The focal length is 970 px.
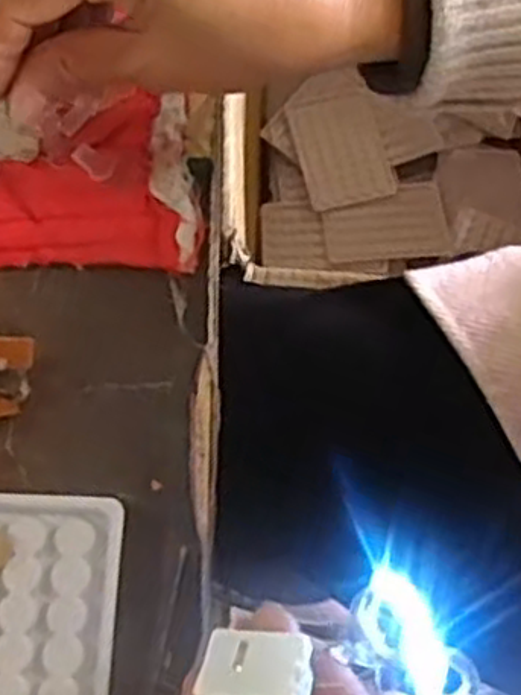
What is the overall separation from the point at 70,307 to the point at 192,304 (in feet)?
0.146

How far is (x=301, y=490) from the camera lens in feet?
1.462

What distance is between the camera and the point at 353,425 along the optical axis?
0.455 metres

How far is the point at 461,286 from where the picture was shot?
49.5cm

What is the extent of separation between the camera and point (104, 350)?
1.149 feet

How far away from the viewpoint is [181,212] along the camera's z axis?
35.7 centimetres

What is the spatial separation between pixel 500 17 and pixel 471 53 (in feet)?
0.048

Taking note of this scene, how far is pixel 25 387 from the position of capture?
1.116 ft

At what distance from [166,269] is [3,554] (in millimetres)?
110

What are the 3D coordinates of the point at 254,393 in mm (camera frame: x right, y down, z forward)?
(-3, 20, 461)

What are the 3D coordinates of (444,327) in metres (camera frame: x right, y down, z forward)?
(0.089, -0.011, 0.479)

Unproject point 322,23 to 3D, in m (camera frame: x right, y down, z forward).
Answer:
(0.020, -0.102, 0.294)

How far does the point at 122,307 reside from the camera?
1.160ft

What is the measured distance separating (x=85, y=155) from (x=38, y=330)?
6.8cm

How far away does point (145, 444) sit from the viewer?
1.125 feet

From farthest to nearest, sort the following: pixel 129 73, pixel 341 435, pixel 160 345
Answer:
pixel 341 435
pixel 160 345
pixel 129 73

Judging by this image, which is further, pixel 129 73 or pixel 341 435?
pixel 341 435

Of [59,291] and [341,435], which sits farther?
[341,435]

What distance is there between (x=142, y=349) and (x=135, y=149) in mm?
77

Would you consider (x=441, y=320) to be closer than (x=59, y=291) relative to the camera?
No

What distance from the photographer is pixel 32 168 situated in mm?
359

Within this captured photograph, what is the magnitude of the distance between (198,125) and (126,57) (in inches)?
2.82

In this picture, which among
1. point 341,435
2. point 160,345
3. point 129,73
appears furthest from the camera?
point 341,435
